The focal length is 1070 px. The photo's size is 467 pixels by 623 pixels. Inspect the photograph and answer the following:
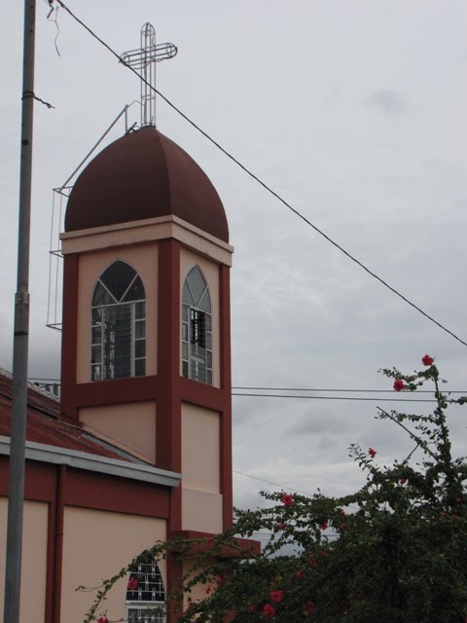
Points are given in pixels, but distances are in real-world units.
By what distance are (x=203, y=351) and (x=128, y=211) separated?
9.37 feet

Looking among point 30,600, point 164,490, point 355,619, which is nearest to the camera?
point 355,619

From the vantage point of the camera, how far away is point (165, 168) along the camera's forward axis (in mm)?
19000

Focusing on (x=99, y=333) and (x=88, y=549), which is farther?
(x=99, y=333)

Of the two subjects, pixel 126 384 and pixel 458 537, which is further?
pixel 126 384

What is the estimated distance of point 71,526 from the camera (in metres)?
15.2

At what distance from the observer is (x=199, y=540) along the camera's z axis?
33.1 feet

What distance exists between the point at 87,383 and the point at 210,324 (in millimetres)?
2568

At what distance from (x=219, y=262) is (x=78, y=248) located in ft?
8.63

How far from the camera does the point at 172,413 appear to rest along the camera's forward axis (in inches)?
699

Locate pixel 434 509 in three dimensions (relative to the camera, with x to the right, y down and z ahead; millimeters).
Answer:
(1720, 1695, 9156)

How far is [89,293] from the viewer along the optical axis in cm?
1938

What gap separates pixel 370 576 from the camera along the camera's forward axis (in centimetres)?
877

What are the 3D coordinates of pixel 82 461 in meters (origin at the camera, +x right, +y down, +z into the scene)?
(-2.16, 2.14, 15.26)

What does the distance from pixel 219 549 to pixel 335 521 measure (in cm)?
117

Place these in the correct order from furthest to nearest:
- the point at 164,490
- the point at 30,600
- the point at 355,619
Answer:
the point at 164,490 → the point at 30,600 → the point at 355,619

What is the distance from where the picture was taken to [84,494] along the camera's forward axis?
15.5 metres

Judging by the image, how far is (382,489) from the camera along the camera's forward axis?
9266 mm

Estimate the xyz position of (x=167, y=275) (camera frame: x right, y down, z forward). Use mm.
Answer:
(-1136, -614, 18500)

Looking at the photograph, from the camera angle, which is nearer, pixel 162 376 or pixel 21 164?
pixel 21 164

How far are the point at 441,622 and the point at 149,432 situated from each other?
991 cm

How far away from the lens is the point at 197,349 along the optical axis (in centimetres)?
1919

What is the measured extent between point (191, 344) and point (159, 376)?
1.20 meters
